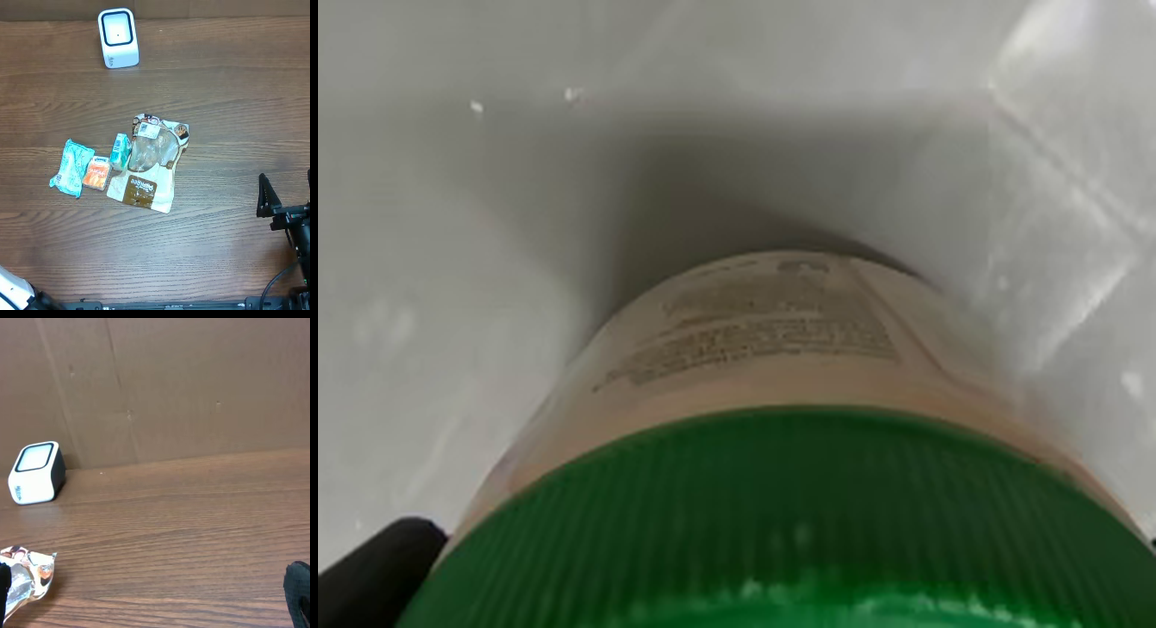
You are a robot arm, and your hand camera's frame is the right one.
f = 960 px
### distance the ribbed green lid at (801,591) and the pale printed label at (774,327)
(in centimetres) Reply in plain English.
The real-world distance between the ribbed green lid at (801,591) and the pale printed label at (774,327) is approximately 3.9 cm.

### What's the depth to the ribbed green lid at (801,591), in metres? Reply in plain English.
From the lens, the ribbed green lid at (801,591) is about 0.053 m away.

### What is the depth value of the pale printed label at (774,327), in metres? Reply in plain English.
The pale printed label at (774,327) has a depth from the camera of 0.090 m.

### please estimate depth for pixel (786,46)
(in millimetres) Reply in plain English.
Pixel (786,46) has a depth from the camera of 121 mm.

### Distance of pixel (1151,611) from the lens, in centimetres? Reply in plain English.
The distance from the camera to pixel (1151,611) is 6.1 cm.

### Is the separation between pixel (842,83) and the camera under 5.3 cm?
No.

